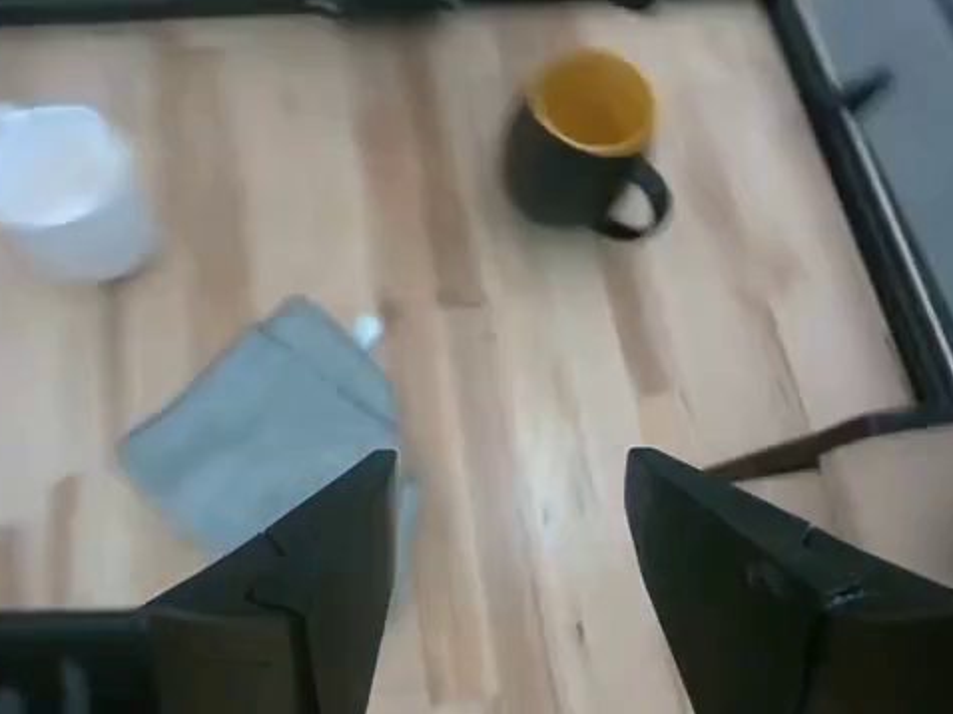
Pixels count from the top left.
In which direction, rightward or leftward from the camera, would a sideways sweep of the dark mug at (x=579, y=138) bring it into contact with the white mug at (x=52, y=186)?
[A] rightward
[B] leftward
B
For the shortest reach from an image edge to the white mug at (x=52, y=186), should the arm enter from the left or right edge?
[A] right
[B] left
B
